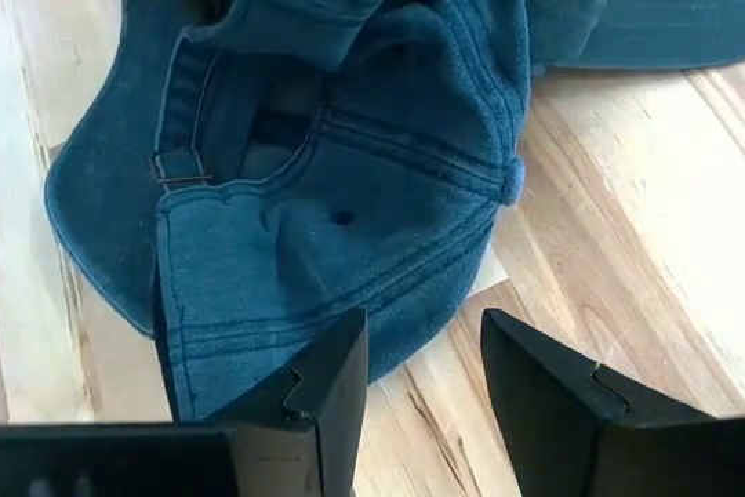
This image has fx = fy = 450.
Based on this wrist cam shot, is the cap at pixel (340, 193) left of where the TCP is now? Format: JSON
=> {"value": true}
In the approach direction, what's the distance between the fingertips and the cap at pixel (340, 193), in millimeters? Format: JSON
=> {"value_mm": 72}
